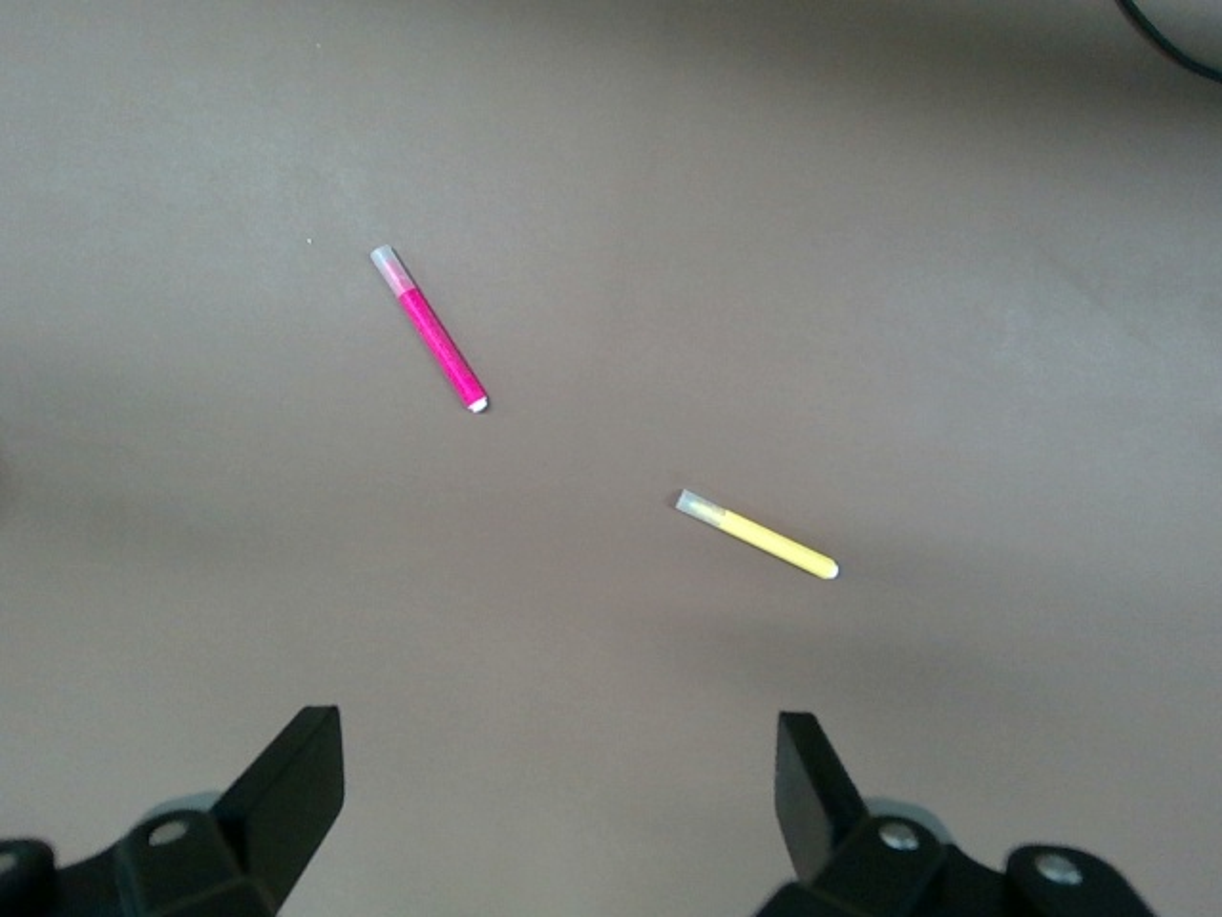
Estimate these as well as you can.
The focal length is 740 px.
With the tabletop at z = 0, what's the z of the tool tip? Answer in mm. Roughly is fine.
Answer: I'd estimate 394 mm.
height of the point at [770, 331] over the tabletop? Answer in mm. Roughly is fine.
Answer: It's 0 mm up.
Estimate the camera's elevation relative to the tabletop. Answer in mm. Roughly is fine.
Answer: The camera is at 548 mm.
